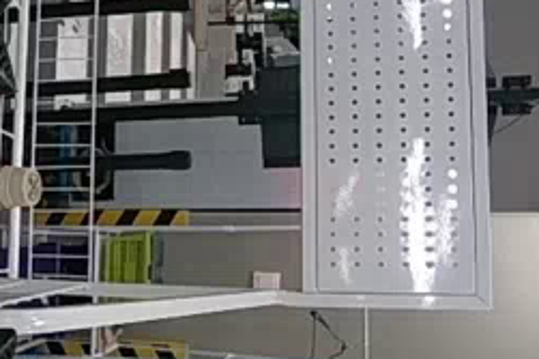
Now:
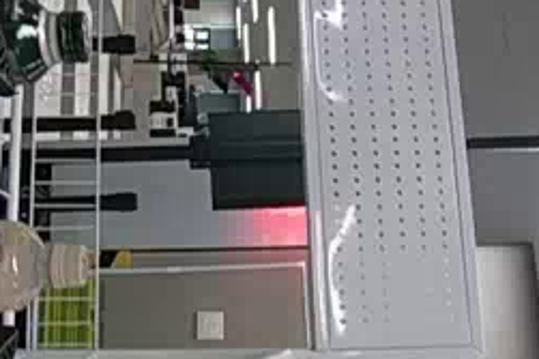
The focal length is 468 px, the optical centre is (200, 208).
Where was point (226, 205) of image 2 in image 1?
[277, 163]
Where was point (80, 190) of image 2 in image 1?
[142, 150]
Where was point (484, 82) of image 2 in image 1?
out of view
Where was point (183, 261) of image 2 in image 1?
[241, 221]
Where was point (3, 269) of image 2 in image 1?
out of view
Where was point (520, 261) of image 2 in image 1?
out of view
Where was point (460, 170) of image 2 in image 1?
[478, 104]
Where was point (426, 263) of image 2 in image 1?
[430, 205]
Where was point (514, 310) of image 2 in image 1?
out of view
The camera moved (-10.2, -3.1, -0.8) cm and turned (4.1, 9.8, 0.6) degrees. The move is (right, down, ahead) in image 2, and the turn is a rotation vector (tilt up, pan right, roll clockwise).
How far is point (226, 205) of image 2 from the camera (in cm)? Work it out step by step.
In image 1: (277, 163)
Lens distortion: small
Without the rotation = (277, 163) rotated by (-4.1, -9.8, -0.6) degrees = (196, 197)
Disparity in x = 196 − 226 = -30 px
Pixels from centre = 196 − 200 = -4 px
Depth = (focal length × move right − pixels from centre × move ahead) ÷ disparity = (468 × (-10.2) − (-4) × (-0.8)) ÷ (-30) = (-4773.6 − 3.2) ÷ (-30) = -4776.8 ÷ (-30) = 159.2 cm
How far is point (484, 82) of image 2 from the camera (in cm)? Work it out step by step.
In image 1: out of view, so can't triangulate
Estimated depth ≈ 246.7 cm
